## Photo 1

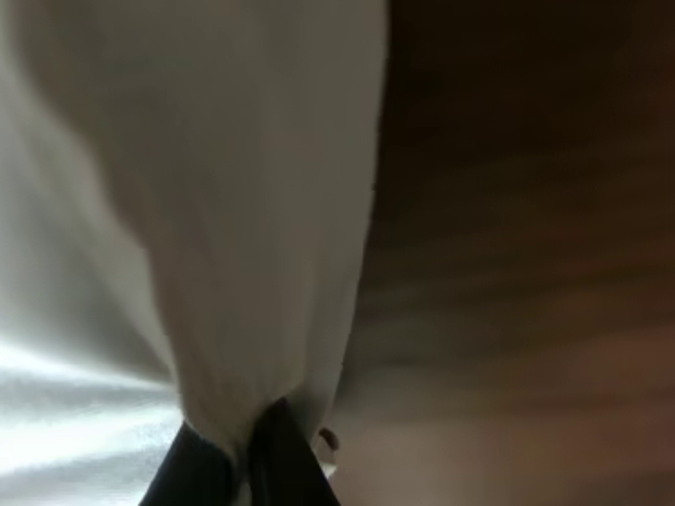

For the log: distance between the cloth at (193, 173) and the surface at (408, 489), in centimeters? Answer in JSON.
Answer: {"answer_cm": 6.9}
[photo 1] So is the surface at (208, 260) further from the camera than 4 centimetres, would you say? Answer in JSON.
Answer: {"answer": true}
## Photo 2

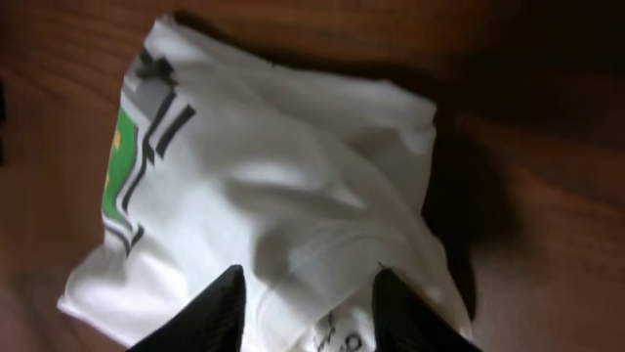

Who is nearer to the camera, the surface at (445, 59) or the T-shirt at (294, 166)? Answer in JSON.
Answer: {"answer": "T-shirt at (294, 166)"}
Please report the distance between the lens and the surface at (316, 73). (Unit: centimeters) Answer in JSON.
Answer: {"answer_cm": 14.8}
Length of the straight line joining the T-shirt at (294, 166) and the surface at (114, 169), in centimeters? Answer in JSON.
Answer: {"answer_cm": 11.4}
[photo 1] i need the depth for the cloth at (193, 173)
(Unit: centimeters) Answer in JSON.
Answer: {"answer_cm": 7.6}
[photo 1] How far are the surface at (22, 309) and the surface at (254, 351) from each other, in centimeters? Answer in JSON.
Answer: {"answer_cm": 3.6}
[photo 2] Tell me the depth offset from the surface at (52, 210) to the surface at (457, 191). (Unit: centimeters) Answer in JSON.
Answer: {"answer_cm": -14.9}
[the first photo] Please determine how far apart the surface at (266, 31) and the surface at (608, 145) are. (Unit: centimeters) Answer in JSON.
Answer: {"answer_cm": 4.6}
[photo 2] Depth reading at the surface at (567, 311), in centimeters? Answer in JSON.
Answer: {"answer_cm": 13.2}
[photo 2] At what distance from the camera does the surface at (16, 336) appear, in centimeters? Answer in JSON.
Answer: {"answer_cm": 37.4}
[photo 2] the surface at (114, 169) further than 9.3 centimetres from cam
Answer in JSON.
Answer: {"answer": true}
